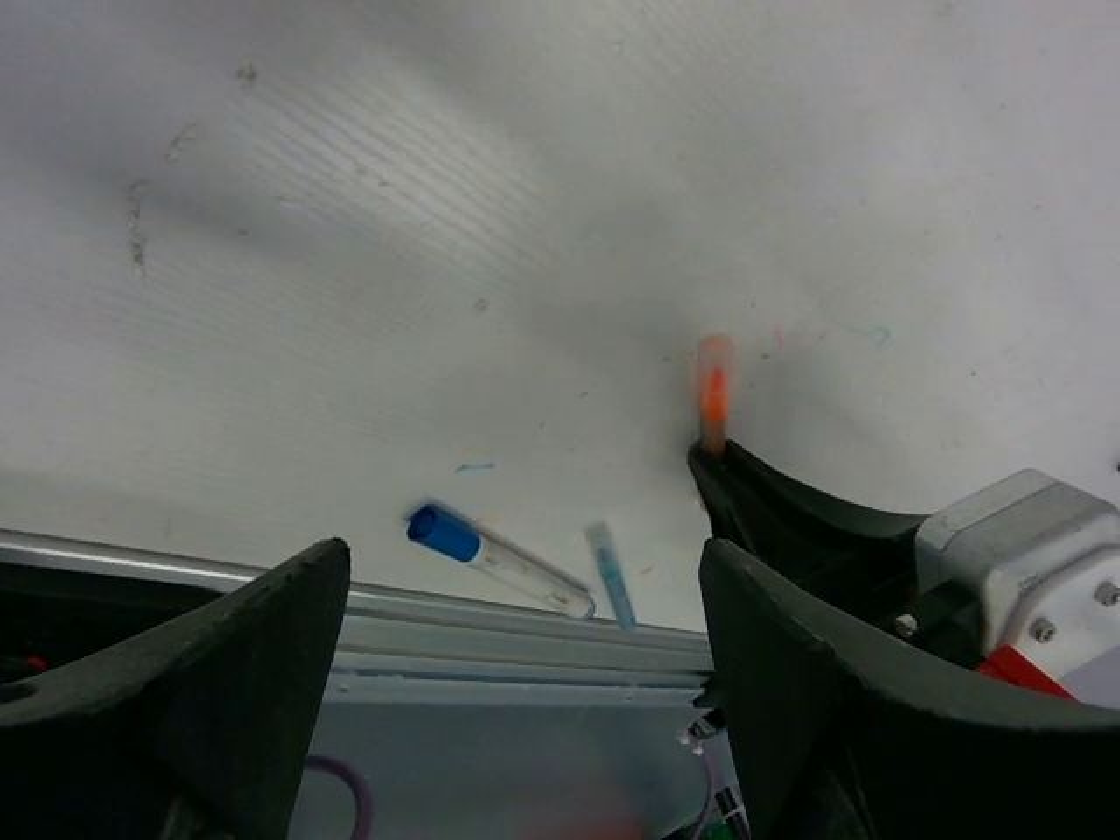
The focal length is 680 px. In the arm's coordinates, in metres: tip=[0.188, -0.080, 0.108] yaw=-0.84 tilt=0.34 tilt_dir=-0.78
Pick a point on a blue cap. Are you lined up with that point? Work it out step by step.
Blue cap: pixel (438, 529)
Going straight down, the gripper lands at: (433, 282)
Offset right in the image ≈ -0.014 m
Offset up in the image ≈ -0.111 m
Image right, in the arm's axes = (cos(yaw), sin(yaw)) = (cos(-0.84), sin(-0.84)) = (0.667, -0.745)
Image up, in the arm's axes = (-sin(yaw), cos(yaw)) = (0.745, 0.667)
Move = offset right × image right + offset up × image up = -0.014 × (0.667, -0.745) + (-0.111) × (0.745, 0.667) = (-0.092, -0.064) m
Goal = tip + move = (0.188, -0.080) + (-0.092, -0.064) = (0.096, -0.144) m
Length of the move = √((-0.092)² + (-0.064)²) = 0.112 m
Lined up (within 0.02 m)? 0.112 ≥ 0.02, so no
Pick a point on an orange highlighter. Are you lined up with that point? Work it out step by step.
Orange highlighter: pixel (713, 357)
Going straight down, the gripper lands at: (433, 282)
Offset right in the image ≈ 0.110 m
Offset up in the image ≈ -0.062 m
Image right, in the arm's axes = (cos(yaw), sin(yaw)) = (cos(-0.84), sin(-0.84)) = (0.667, -0.745)
Image up, in the arm's axes = (-sin(yaw), cos(yaw)) = (0.745, 0.667)
Move = offset right × image right + offset up × image up = 0.110 × (0.667, -0.745) + (-0.062) × (0.745, 0.667) = (0.027, -0.123) m
Goal = tip + move = (0.188, -0.080) + (0.027, -0.123) = (0.215, -0.203) m
Length of the move = √(0.027² + (-0.123)²) = 0.126 m
Lined up (within 0.02 m)? 0.126 ≥ 0.02, so no
